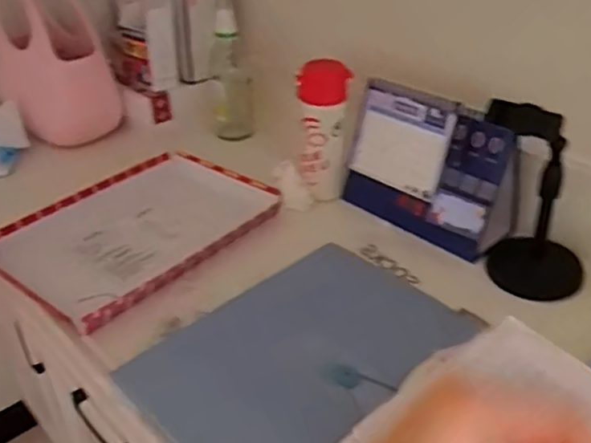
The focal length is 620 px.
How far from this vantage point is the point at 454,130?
2.471 ft

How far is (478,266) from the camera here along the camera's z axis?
76.4cm

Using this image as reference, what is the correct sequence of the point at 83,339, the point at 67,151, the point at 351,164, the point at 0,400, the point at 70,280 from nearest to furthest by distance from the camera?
the point at 83,339, the point at 70,280, the point at 351,164, the point at 67,151, the point at 0,400

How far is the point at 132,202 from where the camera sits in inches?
34.97

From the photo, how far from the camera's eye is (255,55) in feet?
3.755

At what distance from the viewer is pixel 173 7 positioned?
96.4 cm

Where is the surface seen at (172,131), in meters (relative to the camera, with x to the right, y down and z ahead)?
(-0.215, -0.157, 1.083)

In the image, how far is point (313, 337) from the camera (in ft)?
2.325

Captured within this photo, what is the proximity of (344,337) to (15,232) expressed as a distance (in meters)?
0.451

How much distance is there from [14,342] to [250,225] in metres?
0.680

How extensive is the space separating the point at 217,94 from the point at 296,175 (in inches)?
10.38

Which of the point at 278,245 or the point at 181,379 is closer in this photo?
the point at 181,379

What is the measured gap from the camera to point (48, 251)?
0.793 meters

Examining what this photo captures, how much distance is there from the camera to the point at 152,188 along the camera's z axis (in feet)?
2.970

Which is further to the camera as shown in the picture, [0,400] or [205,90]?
[0,400]

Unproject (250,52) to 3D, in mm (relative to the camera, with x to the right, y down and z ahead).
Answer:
(-82, -310, 1139)

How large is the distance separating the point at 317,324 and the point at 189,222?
10.19 inches

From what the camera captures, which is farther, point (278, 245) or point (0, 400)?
point (0, 400)

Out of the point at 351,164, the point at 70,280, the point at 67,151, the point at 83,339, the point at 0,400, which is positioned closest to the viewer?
the point at 83,339

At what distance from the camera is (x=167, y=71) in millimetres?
1057

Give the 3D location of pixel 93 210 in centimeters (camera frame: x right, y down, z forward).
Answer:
(-28.4, -1.5, 87.5)

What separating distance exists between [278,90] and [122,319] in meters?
0.641

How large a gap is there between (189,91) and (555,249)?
63.9 cm
